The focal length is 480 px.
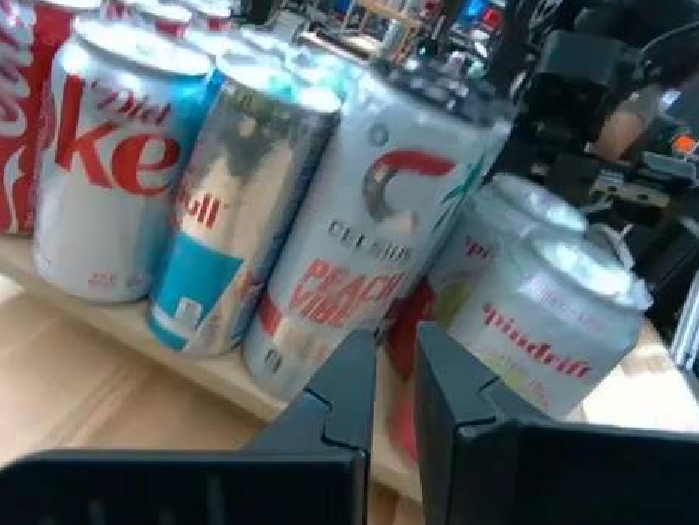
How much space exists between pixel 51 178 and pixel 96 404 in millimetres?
117

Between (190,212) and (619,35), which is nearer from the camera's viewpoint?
(190,212)

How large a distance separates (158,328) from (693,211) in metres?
0.71

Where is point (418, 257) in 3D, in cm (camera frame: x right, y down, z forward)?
(2.8, -0.2, 20.2)

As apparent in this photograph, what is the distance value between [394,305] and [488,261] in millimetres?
46

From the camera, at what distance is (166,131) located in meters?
0.19

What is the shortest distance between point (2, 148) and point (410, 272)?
0.646ft

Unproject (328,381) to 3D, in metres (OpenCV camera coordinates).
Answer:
(-0.003, 0.019, 0.077)

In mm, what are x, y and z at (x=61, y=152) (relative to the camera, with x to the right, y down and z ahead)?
(-119, -45, 193)

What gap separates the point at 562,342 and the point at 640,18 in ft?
0.85

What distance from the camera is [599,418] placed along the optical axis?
43.2 cm

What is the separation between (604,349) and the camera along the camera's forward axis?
0.19 metres

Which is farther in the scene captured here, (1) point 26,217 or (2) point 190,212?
(1) point 26,217

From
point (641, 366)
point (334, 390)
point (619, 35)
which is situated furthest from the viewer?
point (641, 366)

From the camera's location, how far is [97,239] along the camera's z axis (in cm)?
21.1

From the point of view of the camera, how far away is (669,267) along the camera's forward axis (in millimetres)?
694

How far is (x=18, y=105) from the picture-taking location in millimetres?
209

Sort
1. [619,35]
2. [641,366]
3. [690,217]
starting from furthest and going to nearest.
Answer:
[690,217], [641,366], [619,35]

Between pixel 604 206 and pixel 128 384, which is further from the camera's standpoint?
pixel 604 206

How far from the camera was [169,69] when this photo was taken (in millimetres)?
187

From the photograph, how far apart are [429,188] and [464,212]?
0.05 m

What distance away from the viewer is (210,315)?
0.22 m

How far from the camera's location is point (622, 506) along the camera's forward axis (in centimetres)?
3.7
